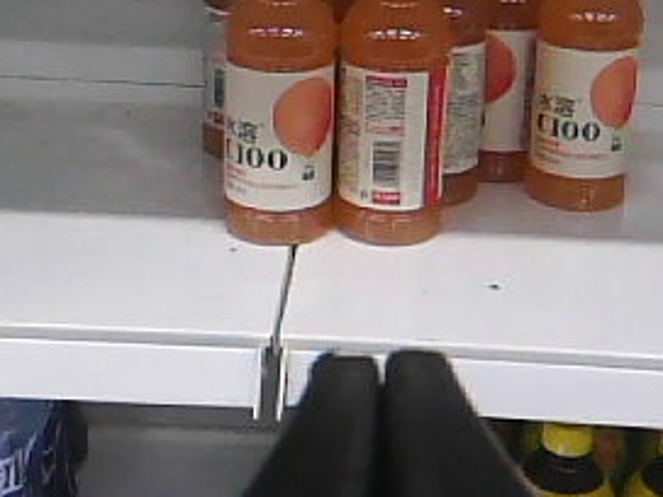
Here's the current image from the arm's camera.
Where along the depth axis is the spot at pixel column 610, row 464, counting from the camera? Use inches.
28.3

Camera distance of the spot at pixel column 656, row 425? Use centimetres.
59.2

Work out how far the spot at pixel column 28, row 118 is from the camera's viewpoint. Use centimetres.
86.3

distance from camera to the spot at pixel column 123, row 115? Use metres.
0.874

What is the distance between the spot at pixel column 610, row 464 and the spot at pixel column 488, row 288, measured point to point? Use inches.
5.8

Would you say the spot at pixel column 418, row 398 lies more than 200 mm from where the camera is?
No

